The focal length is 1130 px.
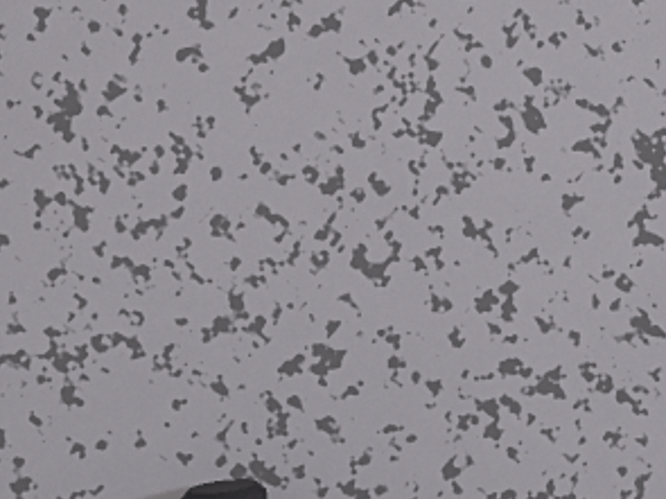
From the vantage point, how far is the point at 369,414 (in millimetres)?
96

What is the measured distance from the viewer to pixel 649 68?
95mm

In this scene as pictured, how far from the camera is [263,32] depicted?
9.7cm

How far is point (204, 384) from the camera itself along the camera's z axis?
97 mm

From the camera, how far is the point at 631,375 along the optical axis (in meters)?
0.10

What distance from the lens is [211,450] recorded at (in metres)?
0.10

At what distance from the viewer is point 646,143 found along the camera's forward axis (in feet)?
0.31

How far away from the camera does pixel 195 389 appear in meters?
0.10
